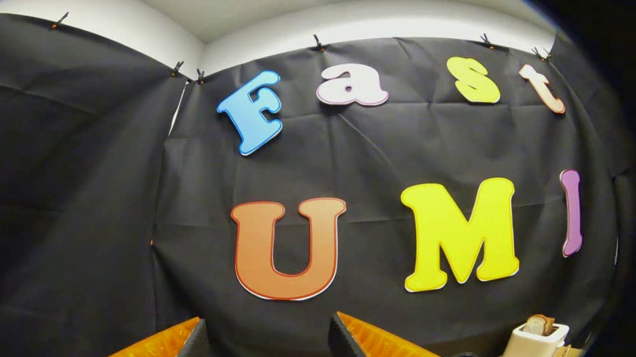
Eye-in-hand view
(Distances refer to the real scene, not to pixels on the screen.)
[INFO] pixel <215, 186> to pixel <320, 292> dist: 45.4cm
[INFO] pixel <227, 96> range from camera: 84.5cm
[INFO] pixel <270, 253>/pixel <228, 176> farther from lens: Pixel <228, 176>
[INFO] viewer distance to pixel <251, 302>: 51.5cm
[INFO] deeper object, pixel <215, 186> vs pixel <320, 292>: Pixel <215, 186>
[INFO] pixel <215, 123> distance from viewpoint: 80.8cm
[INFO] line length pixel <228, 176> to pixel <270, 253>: 29.5cm
